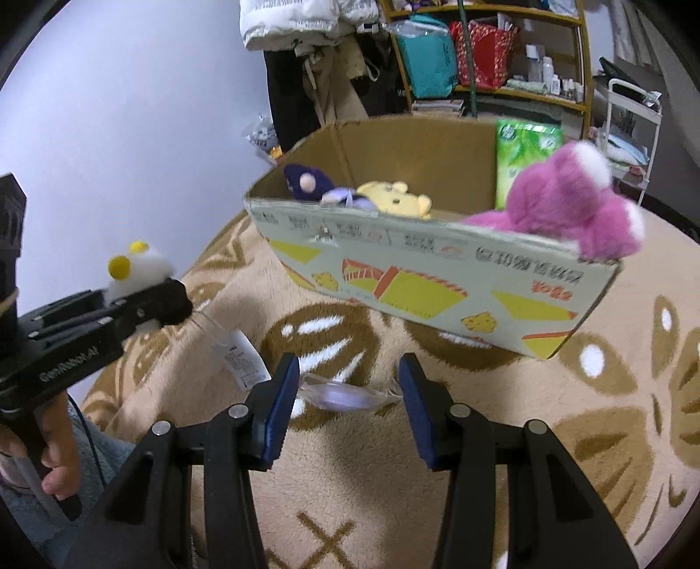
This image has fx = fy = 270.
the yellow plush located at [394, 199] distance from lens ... 224 mm
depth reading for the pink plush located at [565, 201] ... 75 mm
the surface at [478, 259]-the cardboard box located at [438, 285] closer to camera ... The surface at [478, 259]
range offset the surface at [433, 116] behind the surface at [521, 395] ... 41 mm
